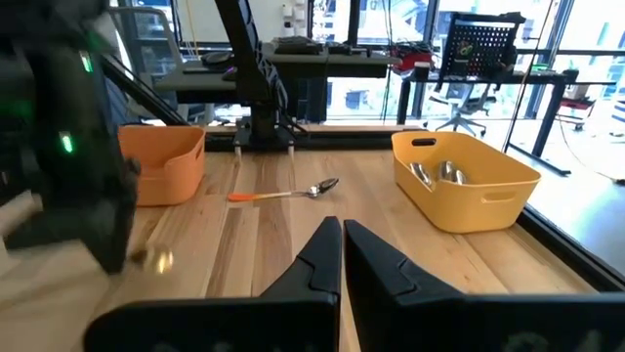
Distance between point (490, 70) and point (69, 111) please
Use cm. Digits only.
245.9
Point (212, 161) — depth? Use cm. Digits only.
60.5
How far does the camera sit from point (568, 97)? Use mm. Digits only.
3402
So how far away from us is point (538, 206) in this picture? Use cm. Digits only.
211.5
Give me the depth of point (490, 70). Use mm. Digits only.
2163
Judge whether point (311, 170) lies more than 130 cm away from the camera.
no
